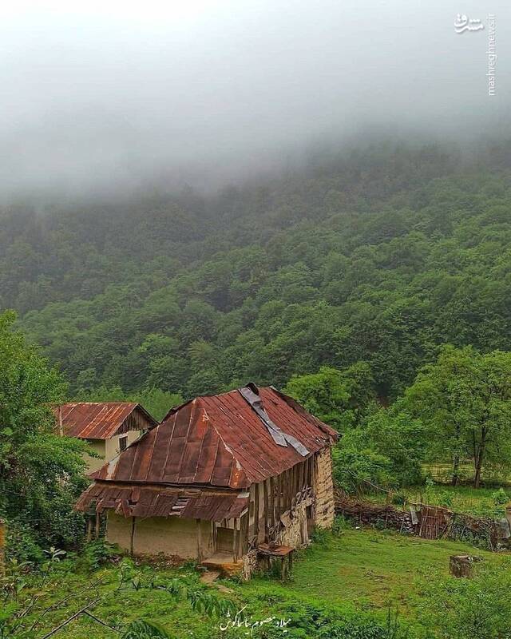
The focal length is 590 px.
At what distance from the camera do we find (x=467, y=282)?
55688 mm

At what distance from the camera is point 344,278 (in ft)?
246

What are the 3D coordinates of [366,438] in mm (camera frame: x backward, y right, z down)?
(-31062, 5809, 6229)

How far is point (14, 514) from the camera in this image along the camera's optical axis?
14.2 metres

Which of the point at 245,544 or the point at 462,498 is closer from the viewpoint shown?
the point at 245,544

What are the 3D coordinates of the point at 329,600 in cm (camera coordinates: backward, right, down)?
(-1225, 153, 581)

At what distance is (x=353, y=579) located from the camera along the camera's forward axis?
47.9 ft

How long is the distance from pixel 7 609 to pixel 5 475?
29.1 ft

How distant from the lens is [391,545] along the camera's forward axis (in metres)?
19.3

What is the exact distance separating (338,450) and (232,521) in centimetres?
1458

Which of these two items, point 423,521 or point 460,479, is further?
point 460,479

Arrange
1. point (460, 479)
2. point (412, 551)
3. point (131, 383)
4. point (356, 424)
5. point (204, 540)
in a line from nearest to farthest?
1. point (204, 540)
2. point (412, 551)
3. point (460, 479)
4. point (356, 424)
5. point (131, 383)

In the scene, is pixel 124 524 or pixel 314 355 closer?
pixel 124 524

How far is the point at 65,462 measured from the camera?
14.6m

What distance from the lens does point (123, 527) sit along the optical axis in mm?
15008

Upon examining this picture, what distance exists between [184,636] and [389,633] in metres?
3.39

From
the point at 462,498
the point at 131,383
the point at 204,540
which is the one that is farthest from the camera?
the point at 131,383

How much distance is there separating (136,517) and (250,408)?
4943 mm

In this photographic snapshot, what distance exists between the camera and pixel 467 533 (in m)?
20.8

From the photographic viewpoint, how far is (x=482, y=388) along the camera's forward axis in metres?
31.8

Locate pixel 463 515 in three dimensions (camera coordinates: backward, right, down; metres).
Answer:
(-20.92, 7.36, 6.94)

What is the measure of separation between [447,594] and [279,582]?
4.68 m

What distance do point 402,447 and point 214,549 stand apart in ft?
59.4
